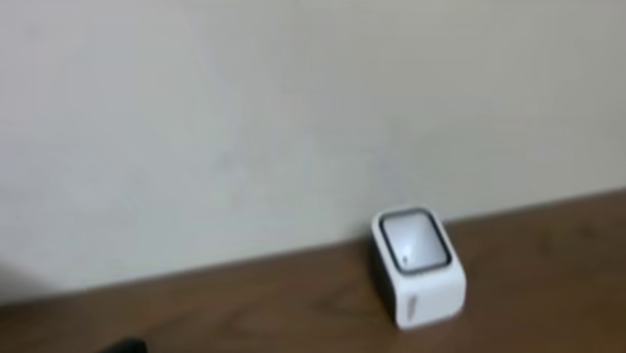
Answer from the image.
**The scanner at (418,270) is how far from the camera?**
54.9 cm.

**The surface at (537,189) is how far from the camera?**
74.2 cm.

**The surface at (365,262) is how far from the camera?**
65.5 cm.

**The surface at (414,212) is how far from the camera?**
59.8 cm.

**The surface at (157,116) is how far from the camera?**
52.3 cm.

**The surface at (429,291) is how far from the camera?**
53.0 cm.

